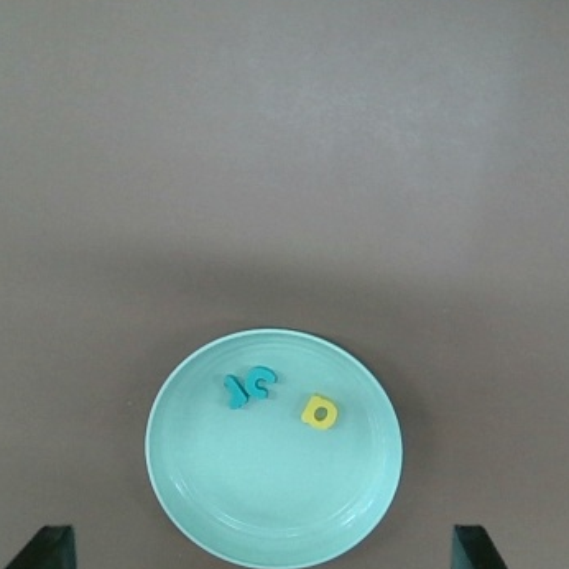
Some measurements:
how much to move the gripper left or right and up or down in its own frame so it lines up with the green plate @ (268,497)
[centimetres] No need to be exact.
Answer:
left 2 cm and down 13 cm
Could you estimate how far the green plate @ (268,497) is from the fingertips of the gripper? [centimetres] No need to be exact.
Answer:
37 cm
